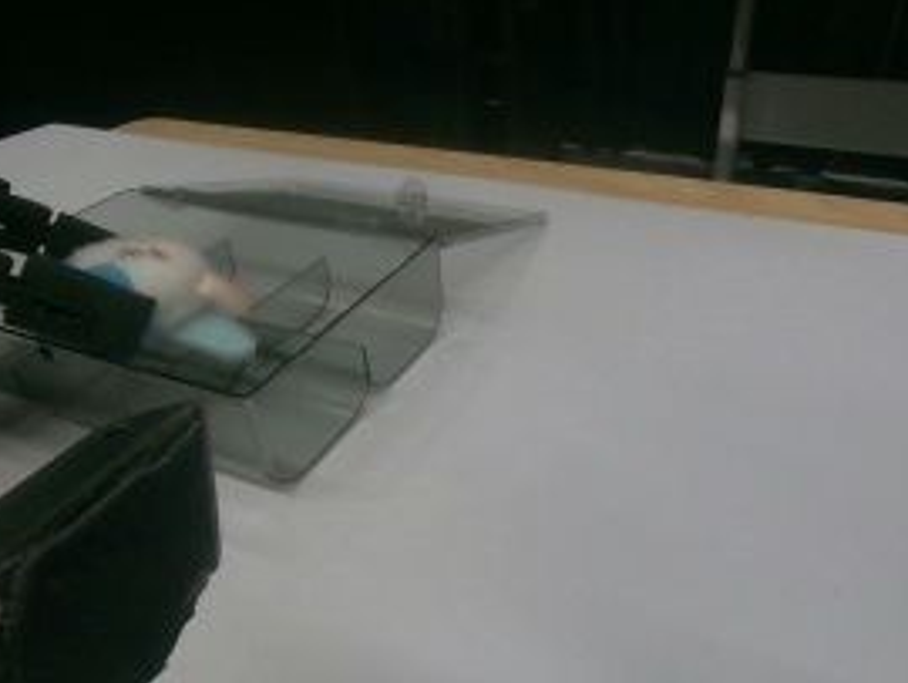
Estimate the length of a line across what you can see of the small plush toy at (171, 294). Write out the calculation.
Real size ≈ 6.7 cm
Endpoints: (102, 243), (251, 353)
Apparent size = √((251 − 102)² + (353 − 243)²) = 185 px
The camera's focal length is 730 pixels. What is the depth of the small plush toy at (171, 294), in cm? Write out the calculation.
Distance from the camera = focal length × real size / apparent size = 730 × 6.7 / 185 = 26.4 cm
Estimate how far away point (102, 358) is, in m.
0.242
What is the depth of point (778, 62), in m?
1.628
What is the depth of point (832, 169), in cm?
186.7
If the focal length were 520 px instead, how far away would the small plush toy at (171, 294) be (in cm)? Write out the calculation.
Distance from the camera = focal length × real size / apparent size = 520 × 6.7 / 185 = 18.8 cm
